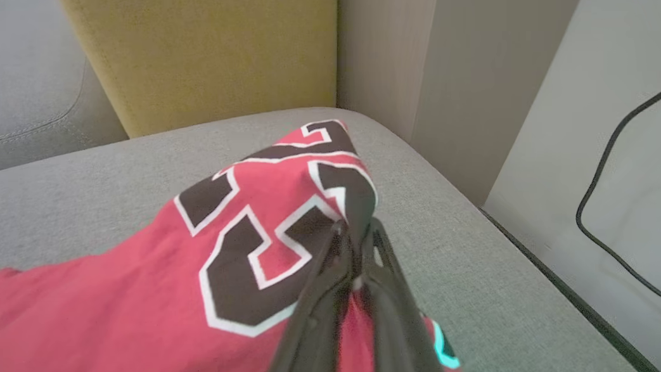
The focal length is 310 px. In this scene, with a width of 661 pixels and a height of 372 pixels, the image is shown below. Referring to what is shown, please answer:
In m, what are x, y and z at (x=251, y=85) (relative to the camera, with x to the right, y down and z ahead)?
(-0.102, -0.129, 0.418)

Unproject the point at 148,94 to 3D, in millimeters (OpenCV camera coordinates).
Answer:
(-213, -107, 385)

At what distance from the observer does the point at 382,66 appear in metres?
0.397

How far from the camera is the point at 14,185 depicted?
0.854ft

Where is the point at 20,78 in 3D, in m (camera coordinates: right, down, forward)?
(-0.429, -0.149, 0.450)

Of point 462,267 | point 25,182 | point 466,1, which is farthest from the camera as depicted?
point 466,1

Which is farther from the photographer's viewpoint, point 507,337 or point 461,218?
point 461,218

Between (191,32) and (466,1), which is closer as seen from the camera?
(466,1)

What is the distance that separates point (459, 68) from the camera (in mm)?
349

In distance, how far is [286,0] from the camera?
0.377 m

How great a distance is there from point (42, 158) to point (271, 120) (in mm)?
305

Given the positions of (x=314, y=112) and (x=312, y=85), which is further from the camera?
(x=312, y=85)

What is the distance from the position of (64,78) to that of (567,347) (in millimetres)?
655

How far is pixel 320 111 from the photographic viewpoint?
1.258ft

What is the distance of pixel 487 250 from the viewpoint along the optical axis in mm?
201

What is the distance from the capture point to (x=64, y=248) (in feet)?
0.670

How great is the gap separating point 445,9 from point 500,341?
0.295 m

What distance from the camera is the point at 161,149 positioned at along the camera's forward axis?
298 millimetres

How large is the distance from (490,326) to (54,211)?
30.1 cm

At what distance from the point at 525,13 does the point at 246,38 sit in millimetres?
318

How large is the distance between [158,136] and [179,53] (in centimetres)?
10.6

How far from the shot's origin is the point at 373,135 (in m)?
0.336

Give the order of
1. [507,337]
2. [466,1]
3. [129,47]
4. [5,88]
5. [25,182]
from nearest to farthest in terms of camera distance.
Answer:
[507,337], [25,182], [466,1], [129,47], [5,88]
